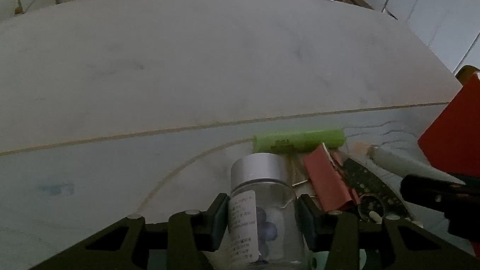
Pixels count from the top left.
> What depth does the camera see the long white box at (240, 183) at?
not found
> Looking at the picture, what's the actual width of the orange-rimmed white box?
no orange-rimmed white box in this image
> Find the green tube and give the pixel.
(298, 139)
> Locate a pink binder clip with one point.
(327, 180)
